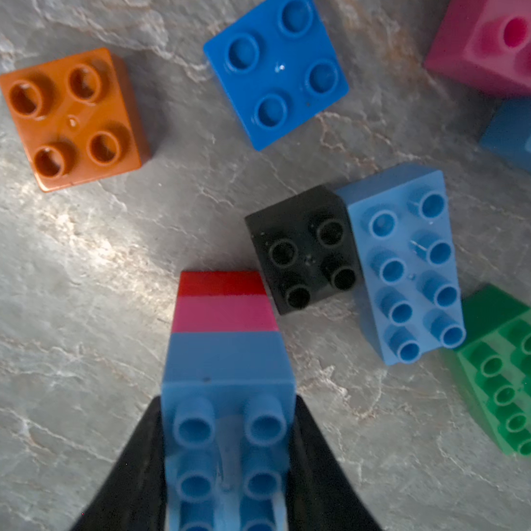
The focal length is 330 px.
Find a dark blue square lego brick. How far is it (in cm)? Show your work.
Location: (272, 58)
Endpoints: (225, 92), (328, 38)
Size in the image = √((328 − 225)² + (92 − 38)²) = 116 px
Physical size ≈ 3.1 cm
Distance from the camera = focal length × physical size / size in the image = 330 × 3.1 / 116 = 8.8 cm
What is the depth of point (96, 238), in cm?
12.2
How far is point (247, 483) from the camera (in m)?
0.072
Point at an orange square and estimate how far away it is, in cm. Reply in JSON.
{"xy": [69, 99], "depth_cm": 9.0}
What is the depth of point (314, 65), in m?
0.088
